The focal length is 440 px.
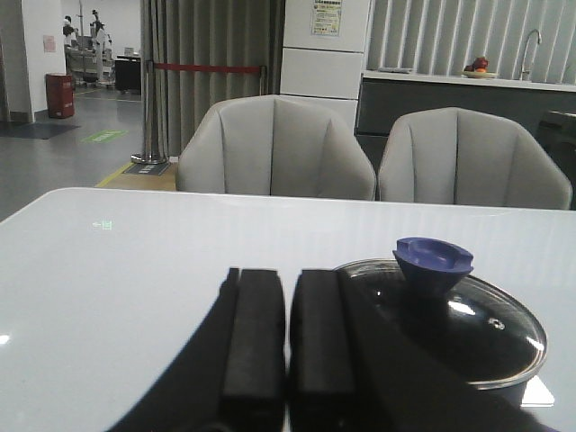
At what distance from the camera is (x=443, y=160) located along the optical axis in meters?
1.187

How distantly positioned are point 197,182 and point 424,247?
76.5 centimetres

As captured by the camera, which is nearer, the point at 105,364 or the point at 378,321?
the point at 378,321

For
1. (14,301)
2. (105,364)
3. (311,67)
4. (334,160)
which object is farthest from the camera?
(311,67)

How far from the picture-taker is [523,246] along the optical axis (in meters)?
0.725

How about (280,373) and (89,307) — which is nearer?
(280,373)

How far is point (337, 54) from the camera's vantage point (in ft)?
9.868

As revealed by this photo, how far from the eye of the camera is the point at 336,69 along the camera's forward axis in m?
3.037

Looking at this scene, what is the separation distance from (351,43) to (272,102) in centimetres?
202.9

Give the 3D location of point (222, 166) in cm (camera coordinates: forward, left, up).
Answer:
(110.6, 16.4, 7.9)

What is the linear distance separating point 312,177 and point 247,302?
1.049 m

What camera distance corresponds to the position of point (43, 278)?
0.535 meters

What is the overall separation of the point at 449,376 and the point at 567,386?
1.407 ft

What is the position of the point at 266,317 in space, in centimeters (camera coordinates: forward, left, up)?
(9.4, 0.5, -2.5)

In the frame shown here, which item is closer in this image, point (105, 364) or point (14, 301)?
point (105, 364)

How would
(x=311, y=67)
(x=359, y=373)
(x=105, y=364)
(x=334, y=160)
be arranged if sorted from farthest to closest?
(x=311, y=67)
(x=334, y=160)
(x=105, y=364)
(x=359, y=373)

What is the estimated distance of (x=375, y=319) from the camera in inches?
3.66

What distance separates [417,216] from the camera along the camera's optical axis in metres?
0.834

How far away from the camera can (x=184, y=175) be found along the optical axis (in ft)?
3.355

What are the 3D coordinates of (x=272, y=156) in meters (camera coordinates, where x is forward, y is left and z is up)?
(1.167, 0.043, 0.109)

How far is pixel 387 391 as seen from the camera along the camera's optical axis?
6.9 centimetres

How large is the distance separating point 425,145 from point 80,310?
0.941 metres

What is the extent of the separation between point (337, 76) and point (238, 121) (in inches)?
81.92
